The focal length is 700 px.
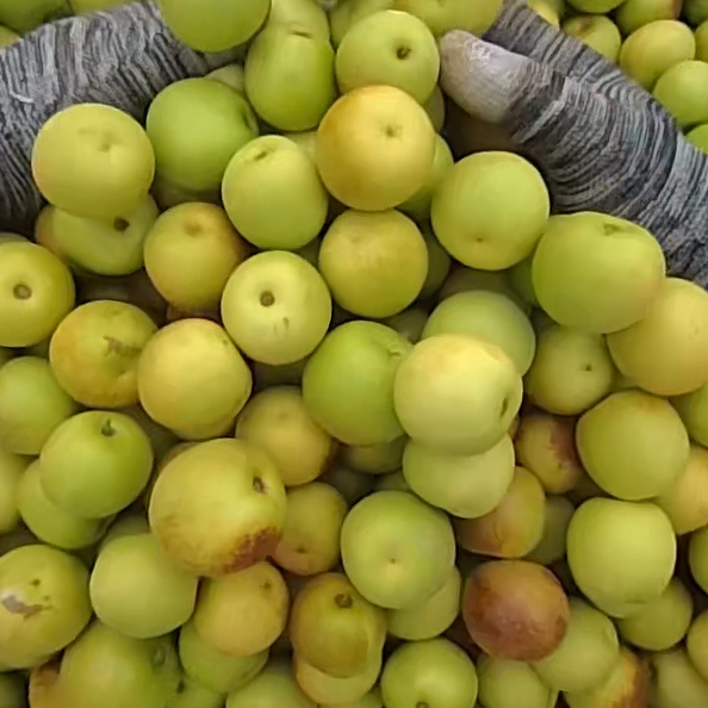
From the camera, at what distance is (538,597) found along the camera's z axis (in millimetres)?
226

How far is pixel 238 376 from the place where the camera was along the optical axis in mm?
201

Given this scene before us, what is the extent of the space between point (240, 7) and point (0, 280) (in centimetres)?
10.6

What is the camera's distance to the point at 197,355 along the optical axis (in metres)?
0.195

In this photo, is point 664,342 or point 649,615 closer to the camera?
point 664,342

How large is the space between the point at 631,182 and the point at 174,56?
0.482 ft

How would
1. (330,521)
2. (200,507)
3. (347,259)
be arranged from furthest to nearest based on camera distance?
(330,521) → (347,259) → (200,507)

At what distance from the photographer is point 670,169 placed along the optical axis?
0.224m

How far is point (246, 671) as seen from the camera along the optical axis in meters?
0.245

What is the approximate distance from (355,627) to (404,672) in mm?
37

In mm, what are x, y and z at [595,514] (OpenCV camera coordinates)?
(79, 52, 230)

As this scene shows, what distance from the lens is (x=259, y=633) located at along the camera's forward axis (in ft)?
0.722

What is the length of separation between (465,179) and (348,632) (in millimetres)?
141

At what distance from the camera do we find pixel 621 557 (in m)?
0.220

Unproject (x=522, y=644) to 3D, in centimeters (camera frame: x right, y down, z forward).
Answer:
(5.3, 9.2, 22.3)

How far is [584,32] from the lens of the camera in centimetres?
34.9

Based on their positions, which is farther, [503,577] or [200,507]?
[503,577]

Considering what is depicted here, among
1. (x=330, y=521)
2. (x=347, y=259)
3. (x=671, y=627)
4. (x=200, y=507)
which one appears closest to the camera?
(x=200, y=507)

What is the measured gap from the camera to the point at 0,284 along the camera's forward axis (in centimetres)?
21.0

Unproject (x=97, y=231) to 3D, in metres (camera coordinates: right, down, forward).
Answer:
(-0.081, -0.038, 0.220)

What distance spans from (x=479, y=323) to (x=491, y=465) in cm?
4.3

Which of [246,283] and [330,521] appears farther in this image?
[330,521]

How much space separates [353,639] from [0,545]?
125 millimetres
